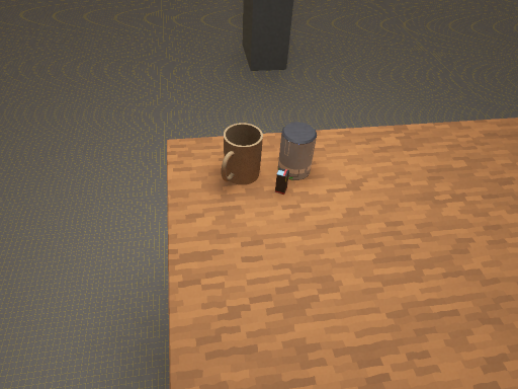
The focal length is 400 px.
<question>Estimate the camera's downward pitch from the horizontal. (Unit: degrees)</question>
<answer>45</answer>
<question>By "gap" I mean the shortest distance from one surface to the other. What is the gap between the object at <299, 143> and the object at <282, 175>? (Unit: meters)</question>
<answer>0.026</answer>
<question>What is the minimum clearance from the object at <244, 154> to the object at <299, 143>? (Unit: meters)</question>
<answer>0.041</answer>
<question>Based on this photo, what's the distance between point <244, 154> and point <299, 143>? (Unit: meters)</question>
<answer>0.116</answer>
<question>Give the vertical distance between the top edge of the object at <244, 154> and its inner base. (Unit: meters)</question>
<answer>0.105</answer>
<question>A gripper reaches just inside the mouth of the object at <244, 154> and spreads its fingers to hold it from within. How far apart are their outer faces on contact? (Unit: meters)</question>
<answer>0.073</answer>
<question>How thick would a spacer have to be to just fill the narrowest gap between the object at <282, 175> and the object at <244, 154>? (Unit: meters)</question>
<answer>0.047</answer>
